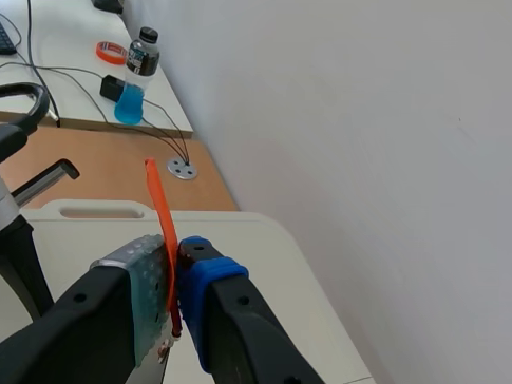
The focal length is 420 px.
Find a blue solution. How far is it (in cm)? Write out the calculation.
Position in the image: (129, 106)
Opposite edges: (127, 124), (130, 85)
Size in pixels = √((130 - 127)² + (124 - 85)²) = 39 px
Actual size ≈ 9.1 cm
Distance from the camera = focal length × actual size / size in pixels = 420 × 9.1 / 39 = 98.0 cm
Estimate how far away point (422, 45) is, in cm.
55.9
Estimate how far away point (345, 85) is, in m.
0.677
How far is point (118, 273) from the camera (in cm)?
9.8
